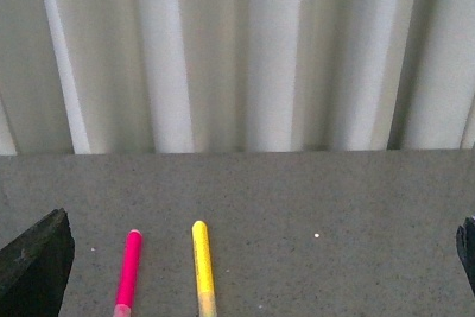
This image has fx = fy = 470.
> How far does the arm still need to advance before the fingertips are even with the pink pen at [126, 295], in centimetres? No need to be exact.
about 22 cm
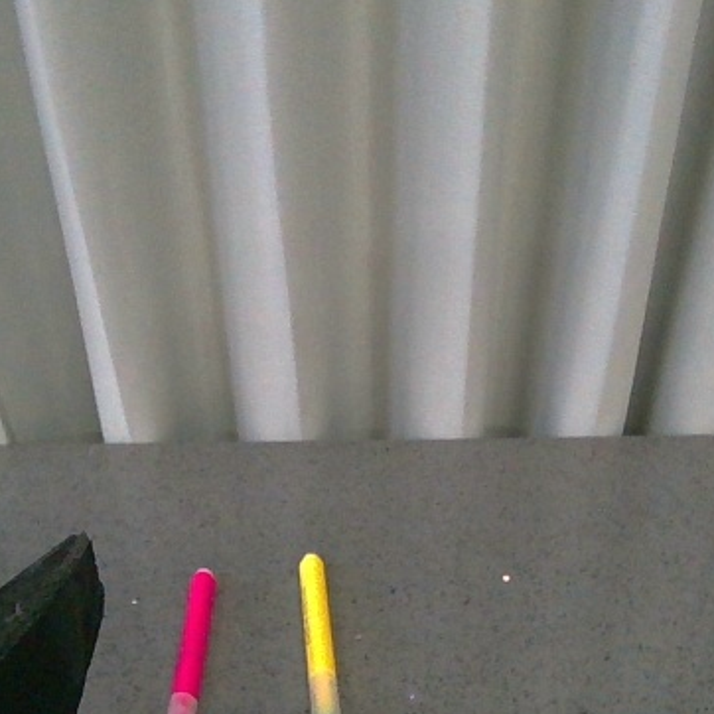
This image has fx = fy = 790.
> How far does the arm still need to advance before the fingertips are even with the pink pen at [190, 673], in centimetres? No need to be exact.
about 22 cm
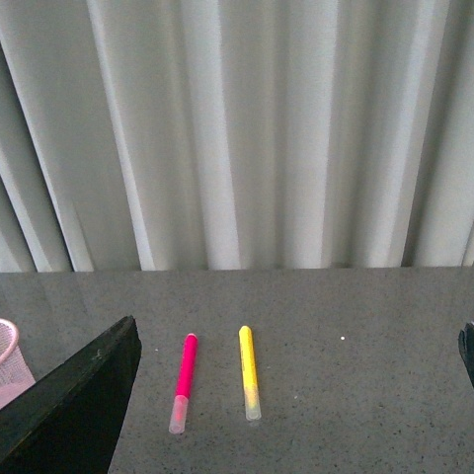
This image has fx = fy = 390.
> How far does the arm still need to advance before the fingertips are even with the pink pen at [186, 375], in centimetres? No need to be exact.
about 24 cm
